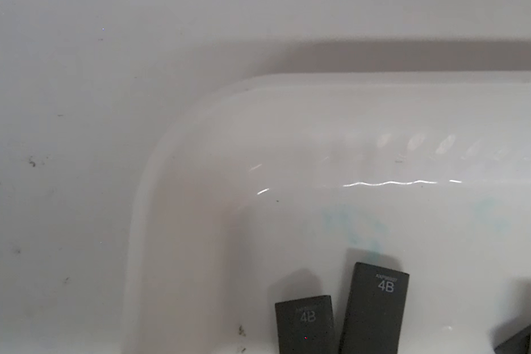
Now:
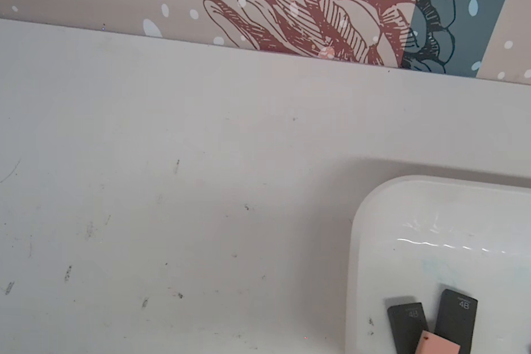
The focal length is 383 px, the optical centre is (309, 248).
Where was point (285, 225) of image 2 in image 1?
[100, 184]
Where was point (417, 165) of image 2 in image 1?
[318, 43]
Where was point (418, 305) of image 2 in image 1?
[315, 300]
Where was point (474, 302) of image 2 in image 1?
[403, 278]
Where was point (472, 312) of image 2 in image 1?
[400, 296]
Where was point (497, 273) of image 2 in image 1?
[445, 217]
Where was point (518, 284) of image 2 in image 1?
[479, 231]
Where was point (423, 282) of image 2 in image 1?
[326, 249]
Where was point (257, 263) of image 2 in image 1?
[56, 259]
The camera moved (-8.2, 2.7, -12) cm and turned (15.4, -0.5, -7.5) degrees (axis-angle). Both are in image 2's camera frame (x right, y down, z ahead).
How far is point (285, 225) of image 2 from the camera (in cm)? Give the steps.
In image 1: (100, 184)
Lens distortion: small
Corrected for the turn = (100, 184) rotated by (-15.4, 0.5, 7.5) degrees = (111, 261)
Parallax in x = 111 − 285 = -174 px
Pixels from centre = 111 − 309 = -198 px
Depth = (focal length × move right − pixels from centre × move ahead) / parallax = (383 × (-8.2) − (-198) × (-12)) / (-174) = (-3140.6 − 2376) / (-174) = -5516.6 / (-174) = 31.7 cm
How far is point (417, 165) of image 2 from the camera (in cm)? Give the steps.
In image 1: (318, 43)
Lens distortion: small, but non-square pixels can throw off triangulation
Depth by eye ≈ 35.2 cm
